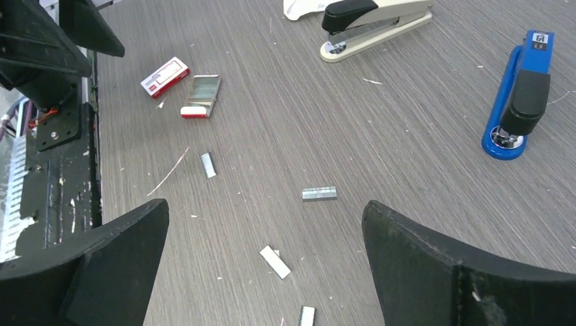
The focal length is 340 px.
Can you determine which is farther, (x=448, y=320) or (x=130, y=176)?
(x=130, y=176)

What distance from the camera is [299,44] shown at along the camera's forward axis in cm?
48.1

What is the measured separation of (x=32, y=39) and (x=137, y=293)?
0.299 m

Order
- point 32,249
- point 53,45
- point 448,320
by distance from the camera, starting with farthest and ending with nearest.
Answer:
point 32,249 > point 53,45 > point 448,320

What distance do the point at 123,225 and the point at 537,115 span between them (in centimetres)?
33.8

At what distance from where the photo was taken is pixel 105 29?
0.384 m

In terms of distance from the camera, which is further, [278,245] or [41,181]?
[41,181]

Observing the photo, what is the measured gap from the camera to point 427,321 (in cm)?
9.0

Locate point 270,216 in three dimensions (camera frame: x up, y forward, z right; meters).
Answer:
(-0.057, 0.357, -0.019)

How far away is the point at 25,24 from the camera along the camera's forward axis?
0.286 meters

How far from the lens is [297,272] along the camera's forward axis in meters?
0.324

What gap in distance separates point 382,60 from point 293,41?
0.132 meters

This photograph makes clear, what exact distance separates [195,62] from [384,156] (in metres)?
0.317

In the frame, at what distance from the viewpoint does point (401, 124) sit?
385 mm

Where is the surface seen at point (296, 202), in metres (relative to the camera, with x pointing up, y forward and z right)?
(-0.042, 0.361, 0.008)

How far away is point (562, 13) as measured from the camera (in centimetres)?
42.3

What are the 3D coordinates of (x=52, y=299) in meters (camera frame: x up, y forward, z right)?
(-0.029, 0.068, -0.051)

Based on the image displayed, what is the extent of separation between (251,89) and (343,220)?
22.0 centimetres

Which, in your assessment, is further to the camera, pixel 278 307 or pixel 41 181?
pixel 41 181

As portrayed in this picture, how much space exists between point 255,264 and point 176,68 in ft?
1.037

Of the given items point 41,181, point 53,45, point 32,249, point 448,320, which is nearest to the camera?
point 448,320

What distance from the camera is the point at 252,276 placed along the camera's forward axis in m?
0.329

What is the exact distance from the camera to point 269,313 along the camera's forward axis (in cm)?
30.9
